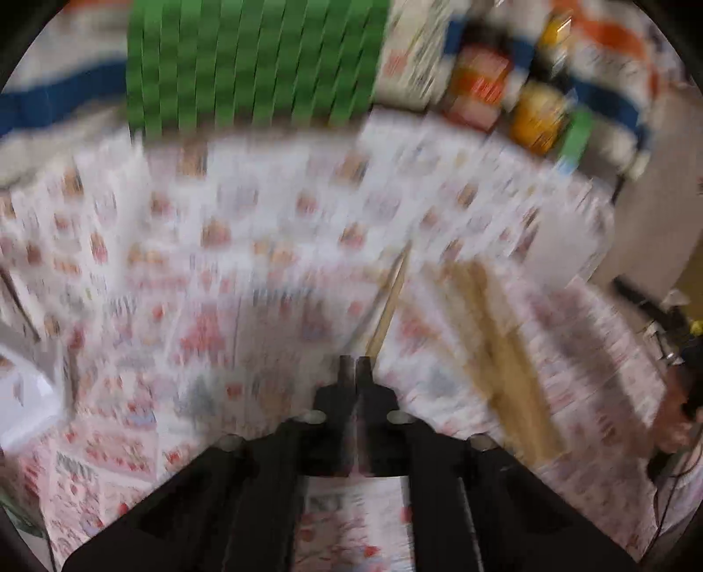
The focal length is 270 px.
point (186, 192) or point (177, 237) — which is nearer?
point (186, 192)

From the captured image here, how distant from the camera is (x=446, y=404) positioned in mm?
177

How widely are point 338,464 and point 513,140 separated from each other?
0.39 m

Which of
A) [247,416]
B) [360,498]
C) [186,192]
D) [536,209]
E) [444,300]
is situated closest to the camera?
[360,498]

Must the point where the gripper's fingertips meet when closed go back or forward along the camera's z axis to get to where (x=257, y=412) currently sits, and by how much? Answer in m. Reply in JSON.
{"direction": "forward", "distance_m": 0.025}

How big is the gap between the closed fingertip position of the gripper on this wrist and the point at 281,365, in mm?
75

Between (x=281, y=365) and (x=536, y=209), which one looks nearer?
(x=281, y=365)

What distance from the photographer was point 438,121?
0.840 feet

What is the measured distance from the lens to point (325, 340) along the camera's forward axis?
0.679ft

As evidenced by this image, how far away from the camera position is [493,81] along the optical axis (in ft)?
0.61

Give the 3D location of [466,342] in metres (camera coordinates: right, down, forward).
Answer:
(0.104, 0.044, 0.223)

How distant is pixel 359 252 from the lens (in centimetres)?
28.4

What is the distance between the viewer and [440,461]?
0.06 meters

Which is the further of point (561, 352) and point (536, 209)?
point (536, 209)

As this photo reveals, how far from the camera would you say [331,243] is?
0.876 feet

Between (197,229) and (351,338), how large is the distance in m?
0.17

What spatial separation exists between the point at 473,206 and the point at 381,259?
12.5 centimetres

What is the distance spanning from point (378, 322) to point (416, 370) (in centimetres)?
5.4

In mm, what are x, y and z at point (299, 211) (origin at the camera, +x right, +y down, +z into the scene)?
(-45, -73, 231)

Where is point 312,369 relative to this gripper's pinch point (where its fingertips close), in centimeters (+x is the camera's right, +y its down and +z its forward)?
(-2.7, 1.9, 5.6)

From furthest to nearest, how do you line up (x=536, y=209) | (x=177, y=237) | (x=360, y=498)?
(x=536, y=209), (x=177, y=237), (x=360, y=498)

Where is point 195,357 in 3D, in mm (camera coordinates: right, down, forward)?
(-116, 48, 175)

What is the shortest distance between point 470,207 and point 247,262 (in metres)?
0.25

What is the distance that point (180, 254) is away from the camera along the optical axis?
22.1 centimetres

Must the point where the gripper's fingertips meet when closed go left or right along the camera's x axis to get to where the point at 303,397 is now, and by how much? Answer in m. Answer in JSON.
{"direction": "left", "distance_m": 0.031}

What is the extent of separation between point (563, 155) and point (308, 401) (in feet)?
1.44

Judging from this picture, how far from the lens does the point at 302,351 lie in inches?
7.74
